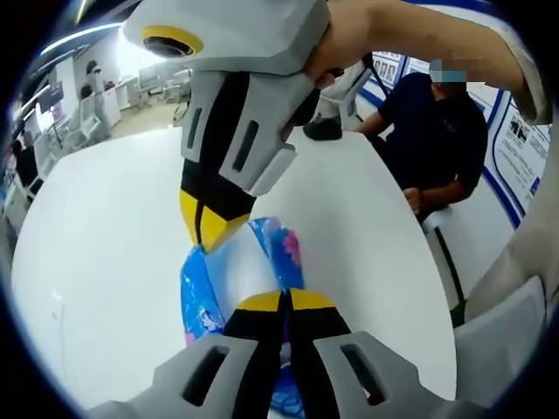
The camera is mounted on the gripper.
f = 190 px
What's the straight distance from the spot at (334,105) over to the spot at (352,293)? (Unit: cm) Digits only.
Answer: 133.6
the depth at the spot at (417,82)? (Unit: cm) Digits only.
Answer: 42.3
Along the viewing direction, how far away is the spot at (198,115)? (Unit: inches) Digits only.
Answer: 3.7
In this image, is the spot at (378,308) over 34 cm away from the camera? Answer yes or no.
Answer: No.
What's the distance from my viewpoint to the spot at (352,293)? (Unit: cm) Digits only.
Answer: 17.0
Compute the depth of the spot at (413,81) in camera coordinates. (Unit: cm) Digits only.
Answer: 43.9
